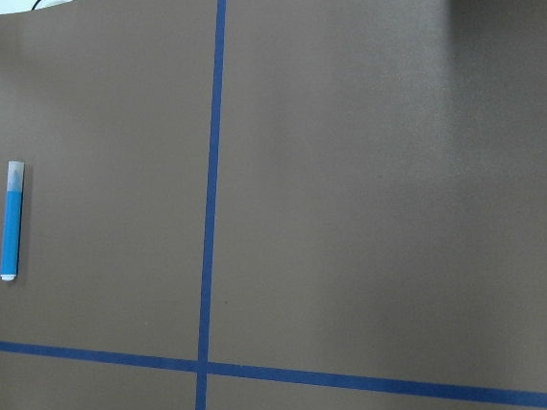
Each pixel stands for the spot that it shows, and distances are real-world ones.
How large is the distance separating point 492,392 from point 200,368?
9.21 inches

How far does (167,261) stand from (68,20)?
32.2 cm

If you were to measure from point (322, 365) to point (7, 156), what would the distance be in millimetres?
428

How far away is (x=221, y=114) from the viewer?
1.412 feet

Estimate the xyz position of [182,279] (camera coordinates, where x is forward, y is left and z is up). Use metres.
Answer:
(0.417, 0.086, -0.070)

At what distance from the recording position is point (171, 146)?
44.3 cm

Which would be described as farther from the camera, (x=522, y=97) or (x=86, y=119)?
(x=86, y=119)

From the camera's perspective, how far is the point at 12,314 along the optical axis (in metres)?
0.47

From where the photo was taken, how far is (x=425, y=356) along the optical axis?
34.2 cm

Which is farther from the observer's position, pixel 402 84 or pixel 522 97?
pixel 402 84

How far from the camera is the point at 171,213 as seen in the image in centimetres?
43.1

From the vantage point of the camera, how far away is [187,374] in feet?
1.31

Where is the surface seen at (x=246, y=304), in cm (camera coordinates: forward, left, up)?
(39.2, 2.4, -8.8)

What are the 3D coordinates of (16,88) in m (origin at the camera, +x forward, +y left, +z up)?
(0.526, 0.312, 0.141)

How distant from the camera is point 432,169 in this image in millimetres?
361

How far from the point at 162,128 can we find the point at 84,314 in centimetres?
20.5

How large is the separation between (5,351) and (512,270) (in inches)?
19.53

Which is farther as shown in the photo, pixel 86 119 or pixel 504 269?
pixel 86 119

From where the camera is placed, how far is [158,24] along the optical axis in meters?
0.47

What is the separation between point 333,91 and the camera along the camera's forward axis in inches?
15.66

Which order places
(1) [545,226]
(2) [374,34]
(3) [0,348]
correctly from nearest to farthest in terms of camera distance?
(1) [545,226], (2) [374,34], (3) [0,348]

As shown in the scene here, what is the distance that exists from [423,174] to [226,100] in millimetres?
197

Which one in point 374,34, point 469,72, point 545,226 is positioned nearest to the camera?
point 545,226
